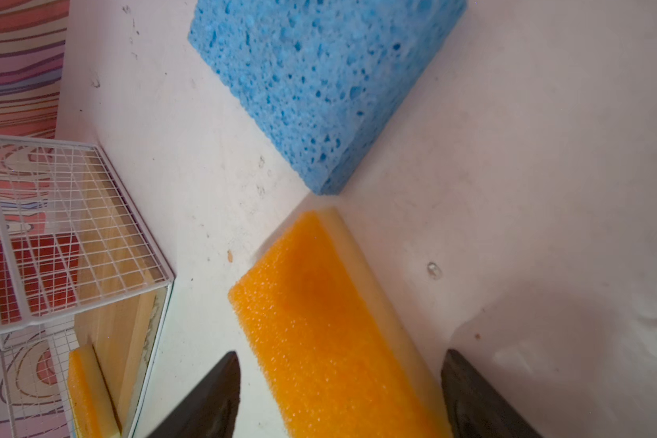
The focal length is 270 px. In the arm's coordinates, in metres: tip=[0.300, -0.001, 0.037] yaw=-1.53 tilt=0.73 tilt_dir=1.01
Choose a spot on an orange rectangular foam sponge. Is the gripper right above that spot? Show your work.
Orange rectangular foam sponge: pixel (350, 380)
Where the gripper would land: (337, 362)
Error right in the picture ~ 0.005 m
Error up in the picture ~ -0.004 m
Picture right, in the arm's axes = (cos(yaw), sin(yaw)) = (cos(-1.53), sin(-1.53)) = (0.041, -0.999)
Picture up, in the arm's axes = (-sin(yaw), cos(yaw)) = (0.999, 0.041)
Move = error right * picture right + error up * picture up = 0.005 * (0.041, -0.999) + (-0.004) * (0.999, 0.041) = (-0.004, -0.005) m
Target = tip + move = (0.300, -0.001) + (-0.004, -0.005) = (0.296, -0.006) m
Distance to move = sqrt((-0.004)**2 + (-0.005)**2) = 0.006 m
Lined up (within 0.02 m)? 0.006 < 0.02, so yes
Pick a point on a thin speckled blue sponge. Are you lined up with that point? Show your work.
Thin speckled blue sponge: pixel (321, 47)
Where the gripper would land: (337, 362)
Error right in the picture ~ -0.010 m
Error up in the picture ~ 0.105 m
Picture right, in the arm's axes = (cos(yaw), sin(yaw)) = (cos(-1.53), sin(-1.53)) = (0.041, -0.999)
Picture up, in the arm's axes = (-sin(yaw), cos(yaw)) = (0.999, 0.041)
Move = error right * picture right + error up * picture up = -0.010 * (0.041, -0.999) + 0.105 * (0.999, 0.041) = (0.104, 0.014) m
Target = tip + move = (0.300, -0.001) + (0.104, 0.014) = (0.404, 0.013) m
Distance to move = sqrt(0.104**2 + 0.014**2) = 0.105 m
Lined up (within 0.02 m)? 0.105 >= 0.02, so no
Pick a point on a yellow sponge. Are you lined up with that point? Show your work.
Yellow sponge: pixel (91, 408)
Where the gripper would land: (337, 362)
Error right in the picture ~ -0.335 m
Error up in the picture ~ -0.168 m
Picture right, in the arm's axes = (cos(yaw), sin(yaw)) = (cos(-1.53), sin(-1.53)) = (0.041, -0.999)
Picture up, in the arm's axes = (-sin(yaw), cos(yaw)) = (0.999, 0.041)
Move = error right * picture right + error up * picture up = -0.335 * (0.041, -0.999) + (-0.168) * (0.999, 0.041) = (-0.182, 0.328) m
Target = tip + move = (0.300, -0.001) + (-0.182, 0.328) = (0.118, 0.327) m
Distance to move = sqrt((-0.182)**2 + 0.328**2) = 0.375 m
Lined up (within 0.02 m)? 0.375 >= 0.02, so no
